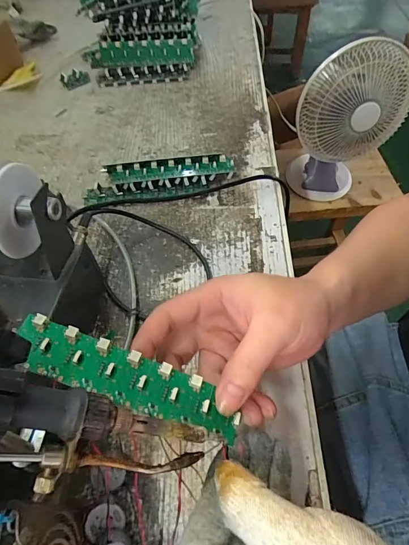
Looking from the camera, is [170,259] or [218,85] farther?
[218,85]

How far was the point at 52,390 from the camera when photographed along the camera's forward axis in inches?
6.44

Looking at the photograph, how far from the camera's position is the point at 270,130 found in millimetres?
472

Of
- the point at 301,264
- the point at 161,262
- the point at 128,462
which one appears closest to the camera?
the point at 128,462

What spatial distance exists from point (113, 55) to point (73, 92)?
0.078 m

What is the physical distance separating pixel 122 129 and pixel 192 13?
0.253 m

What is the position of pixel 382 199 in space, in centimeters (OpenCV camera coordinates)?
(40.4, -16.5, 83.1)

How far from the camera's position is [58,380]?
203mm

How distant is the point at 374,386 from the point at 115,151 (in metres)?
0.403

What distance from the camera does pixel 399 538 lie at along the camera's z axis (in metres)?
0.316

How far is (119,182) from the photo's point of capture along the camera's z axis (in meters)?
0.403

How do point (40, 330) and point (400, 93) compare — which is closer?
point (40, 330)

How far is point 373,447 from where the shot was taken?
354 mm

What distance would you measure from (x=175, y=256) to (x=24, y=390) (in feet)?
0.749

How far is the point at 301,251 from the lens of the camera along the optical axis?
3.632 ft

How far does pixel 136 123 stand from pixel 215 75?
0.512 ft

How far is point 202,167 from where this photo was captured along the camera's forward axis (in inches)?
16.37

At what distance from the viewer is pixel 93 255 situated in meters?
0.370

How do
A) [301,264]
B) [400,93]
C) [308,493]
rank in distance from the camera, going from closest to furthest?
1. [308,493]
2. [400,93]
3. [301,264]

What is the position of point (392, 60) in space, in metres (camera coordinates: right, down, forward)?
(0.305, -0.344, 0.595)

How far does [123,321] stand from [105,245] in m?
0.093

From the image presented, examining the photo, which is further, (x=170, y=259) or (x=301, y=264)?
(x=301, y=264)

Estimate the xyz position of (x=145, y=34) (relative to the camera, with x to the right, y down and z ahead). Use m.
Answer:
(-0.085, -0.345, 0.530)
